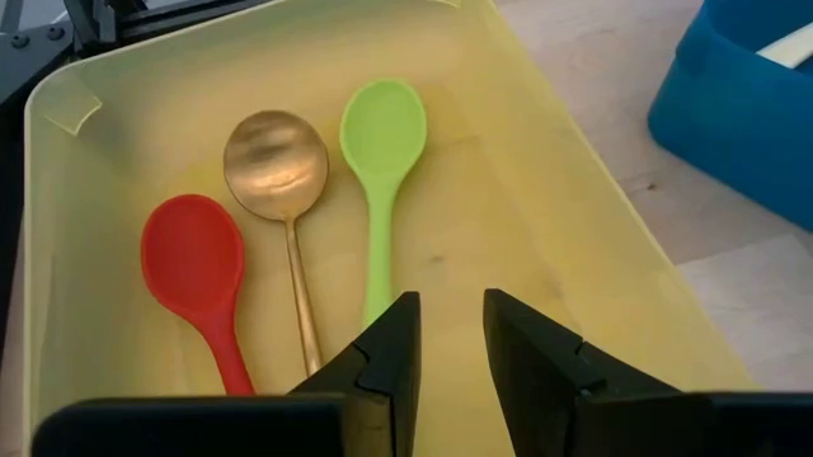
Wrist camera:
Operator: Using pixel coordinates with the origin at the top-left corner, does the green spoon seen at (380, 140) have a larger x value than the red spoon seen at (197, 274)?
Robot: yes
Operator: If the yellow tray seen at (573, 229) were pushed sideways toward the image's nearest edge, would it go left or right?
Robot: right
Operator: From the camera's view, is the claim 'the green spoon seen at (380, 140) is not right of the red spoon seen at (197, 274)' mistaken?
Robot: yes
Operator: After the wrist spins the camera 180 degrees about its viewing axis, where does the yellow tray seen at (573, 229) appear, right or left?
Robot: left
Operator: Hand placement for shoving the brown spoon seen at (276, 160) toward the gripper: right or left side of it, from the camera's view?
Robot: left
